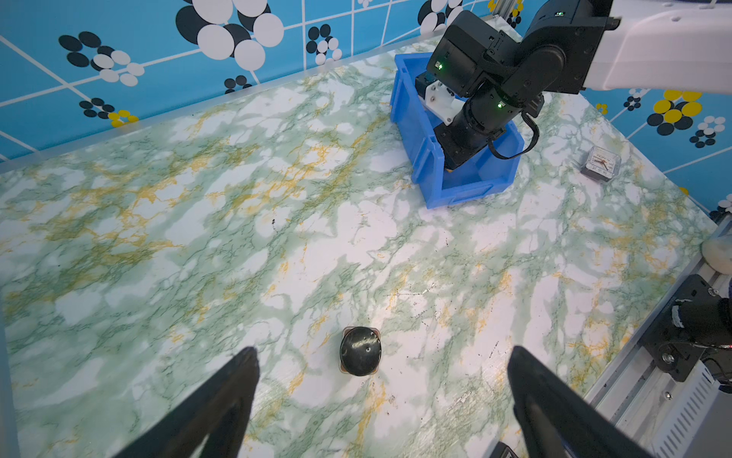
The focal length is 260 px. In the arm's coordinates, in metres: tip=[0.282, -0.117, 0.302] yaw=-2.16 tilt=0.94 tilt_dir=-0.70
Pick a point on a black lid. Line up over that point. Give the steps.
Black lid: pixel (360, 351)
Spot straight below the gripper: (347, 357)
Error right in the image ~ 0.012 m
Error up in the image ~ 0.006 m
Image right, in the arm's axes = (cos(yaw), sin(yaw)) = (cos(-2.16), sin(-2.16)) = (-0.556, -0.831)
Image up, in the arm's axes = (-sin(yaw), cos(yaw)) = (0.831, -0.556)
Move = error right * image right + error up * image up = 0.012 * (-0.556, -0.831) + 0.006 * (0.831, -0.556) = (-0.002, -0.013) m
Target = tip + move = (0.282, -0.117) + (-0.002, -0.013) = (0.280, -0.130) m
Distance to move = sqrt((-0.002)**2 + (-0.013)**2) = 0.013 m
Lined up already (within 0.02 m)? 0.013 < 0.02, so yes
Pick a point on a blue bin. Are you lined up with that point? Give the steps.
Blue bin: pixel (455, 190)
Spot straight below the gripper: (347, 357)
Error right in the image ~ 0.166 m
Error up in the image ~ 0.227 m
Image right, in the arm's axes = (cos(yaw), sin(yaw)) = (cos(-2.16), sin(-2.16)) = (-0.556, -0.831)
Image up, in the arm's axes = (-sin(yaw), cos(yaw)) = (0.831, -0.556)
Move = error right * image right + error up * image up = 0.166 * (-0.556, -0.831) + 0.227 * (0.831, -0.556) = (0.096, -0.264) m
Target = tip + move = (0.282, -0.117) + (0.096, -0.264) = (0.378, -0.381) m
Distance to move = sqrt(0.096**2 + (-0.264)**2) = 0.281 m
Lined up (within 0.02 m)? 0.281 >= 0.02, so no
